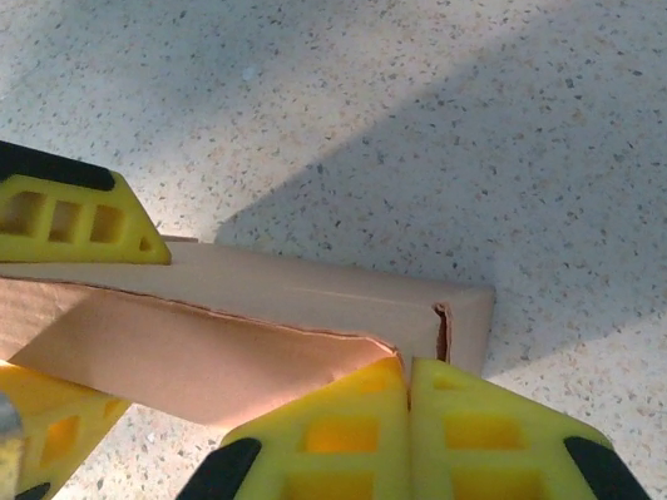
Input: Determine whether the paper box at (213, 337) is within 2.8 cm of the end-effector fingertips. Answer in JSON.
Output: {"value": false}
